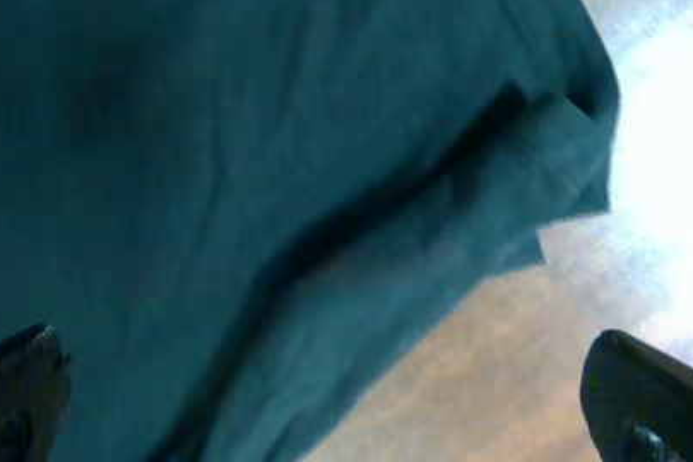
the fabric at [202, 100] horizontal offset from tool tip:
Left: 5 cm
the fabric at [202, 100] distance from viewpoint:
23 cm
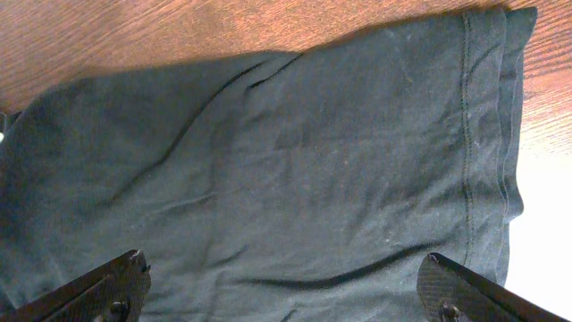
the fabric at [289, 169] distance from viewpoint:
24 cm
